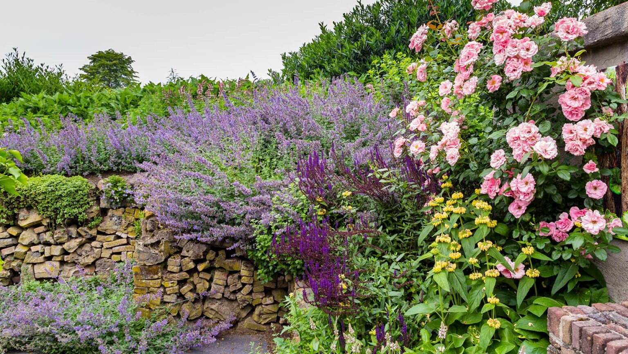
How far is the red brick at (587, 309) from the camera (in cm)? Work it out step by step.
Edges: (577, 307), (598, 311)
True span ≈ 10.2 cm
Span in the image = √((598 − 577)² + (311 − 307)²) = 21 px
Focal length ≈ 420 px
Distance from the camera = focal length × true span ÷ span in the image = 420 × 10.2 ÷ 21 = 204.0 cm
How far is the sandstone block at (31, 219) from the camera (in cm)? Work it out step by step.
Edges: (17, 217), (43, 217)
True span ≈ 31.6 cm
Span in the image = 43 − 17 = 26 px
Distance from the camera = focal length × true span ÷ span in the image = 420 × 31.6 ÷ 26 = 510.5 cm
